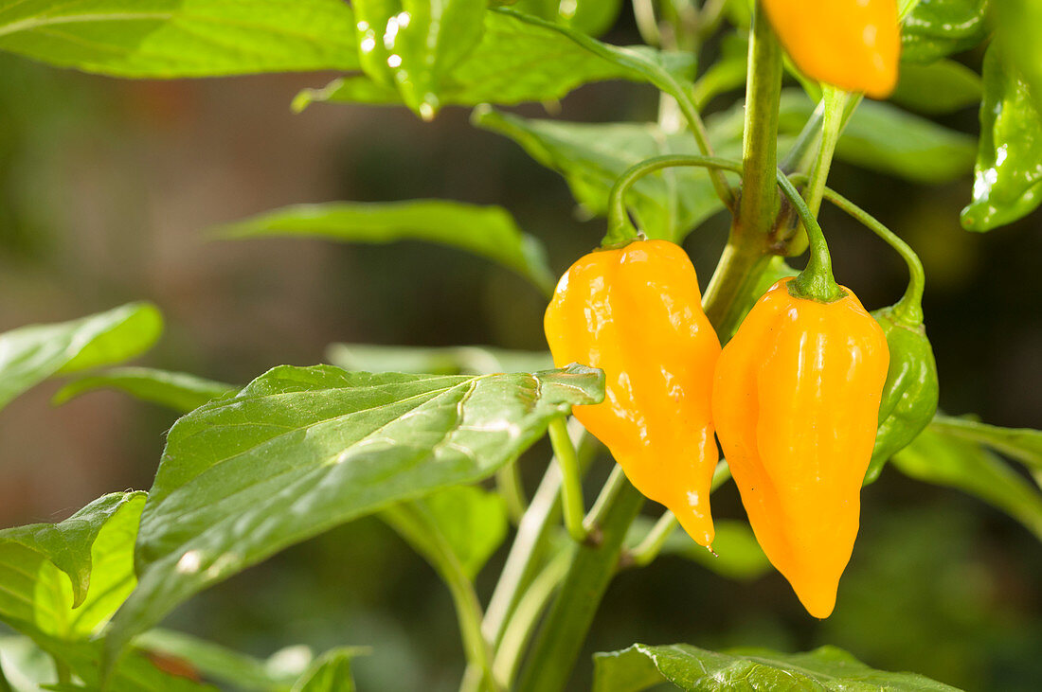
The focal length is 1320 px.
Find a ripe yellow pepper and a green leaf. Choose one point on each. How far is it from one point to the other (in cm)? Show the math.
Ripe yellow pepper: pixel (803, 429), depth ≈ 20.9 cm
Green leaf: pixel (320, 465), depth ≈ 18.5 cm
Offset across the image ≈ 7.3 cm
Depth offset = 20.9 − 18.5 = 2.4 cm
Total distance = √(offset across the image² + depth offset²) = √(7.3² + 2.4²) = 7.7 cm
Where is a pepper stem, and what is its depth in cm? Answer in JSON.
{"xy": [903, 249], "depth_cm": 22.5}
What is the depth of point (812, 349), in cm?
20.9
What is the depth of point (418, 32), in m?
0.208
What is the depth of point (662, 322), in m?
0.219
